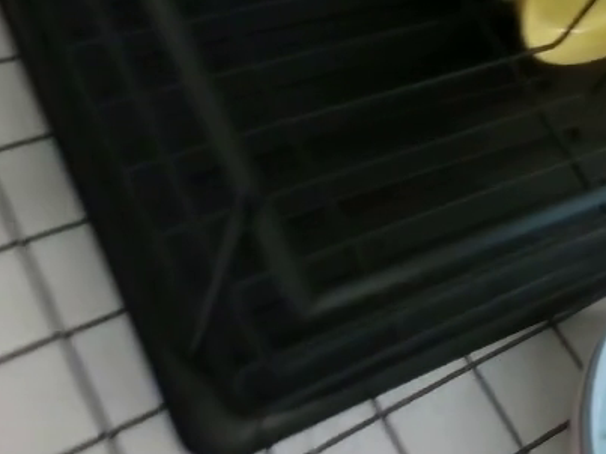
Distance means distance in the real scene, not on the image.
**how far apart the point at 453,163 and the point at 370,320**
10 cm

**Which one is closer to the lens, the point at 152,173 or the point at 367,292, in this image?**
the point at 367,292

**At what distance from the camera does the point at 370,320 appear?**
36 cm

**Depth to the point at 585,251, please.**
41 cm

